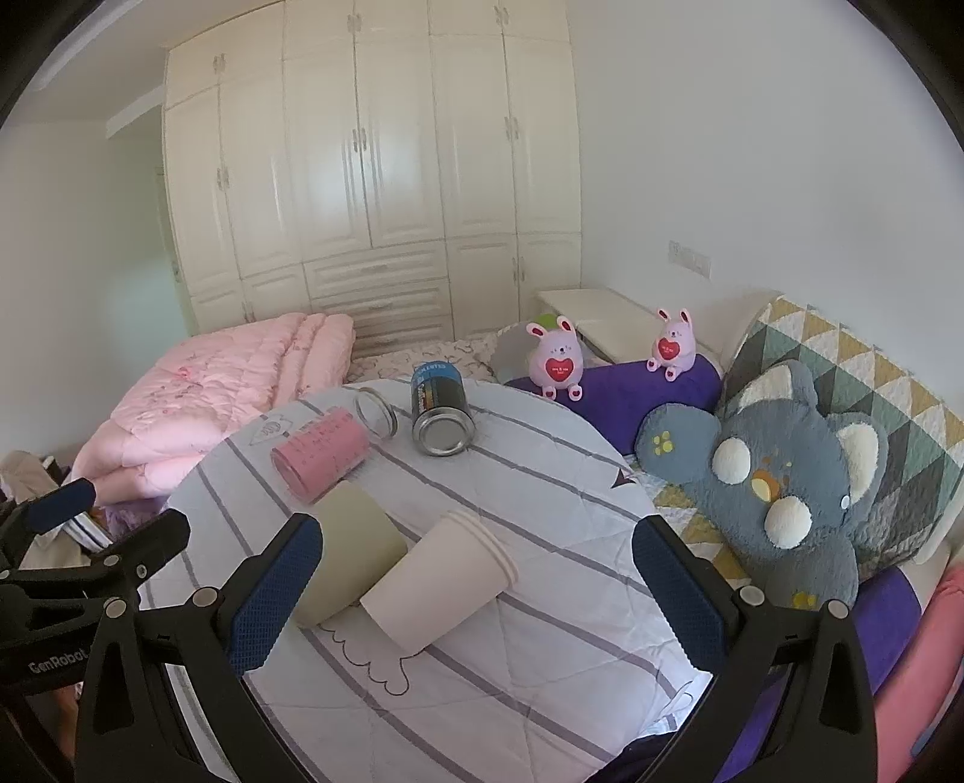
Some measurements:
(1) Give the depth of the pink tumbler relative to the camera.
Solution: about 35.0cm
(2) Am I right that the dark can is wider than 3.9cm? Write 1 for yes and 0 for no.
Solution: 1
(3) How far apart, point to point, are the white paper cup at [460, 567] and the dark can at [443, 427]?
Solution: about 18.3cm
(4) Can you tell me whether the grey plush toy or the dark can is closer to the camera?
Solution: the dark can
